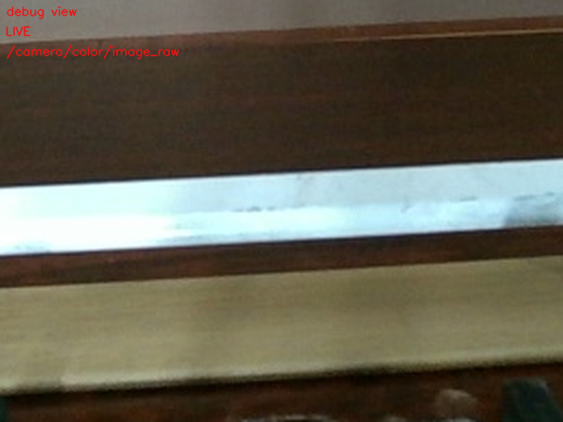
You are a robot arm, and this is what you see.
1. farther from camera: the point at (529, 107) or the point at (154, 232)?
The point at (529, 107).
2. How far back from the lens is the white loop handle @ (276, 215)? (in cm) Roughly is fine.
15 cm.
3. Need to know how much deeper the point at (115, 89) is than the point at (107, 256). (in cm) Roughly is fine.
8 cm.
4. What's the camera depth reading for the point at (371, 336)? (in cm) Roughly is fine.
17 cm.
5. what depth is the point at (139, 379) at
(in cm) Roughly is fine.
16 cm.
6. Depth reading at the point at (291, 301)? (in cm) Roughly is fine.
18 cm.
